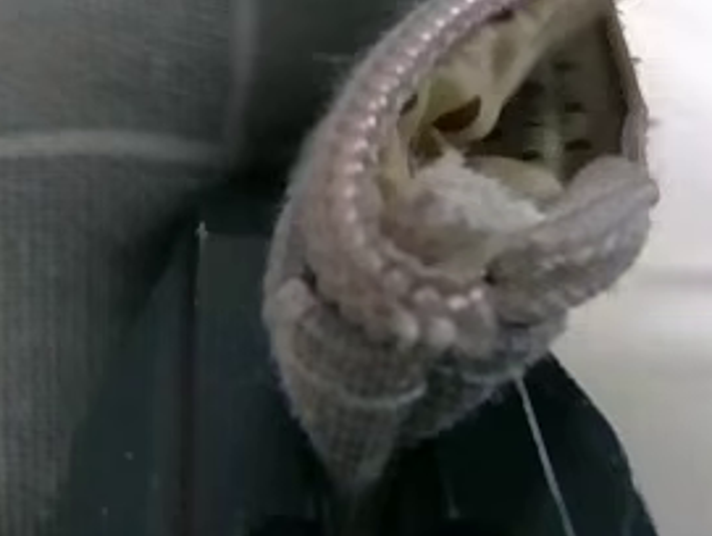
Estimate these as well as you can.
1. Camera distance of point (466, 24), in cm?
7.1
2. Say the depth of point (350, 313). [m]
0.058
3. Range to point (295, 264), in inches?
2.4
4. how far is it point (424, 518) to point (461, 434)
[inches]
0.2
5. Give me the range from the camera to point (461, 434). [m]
0.064
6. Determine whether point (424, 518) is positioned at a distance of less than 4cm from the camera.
No
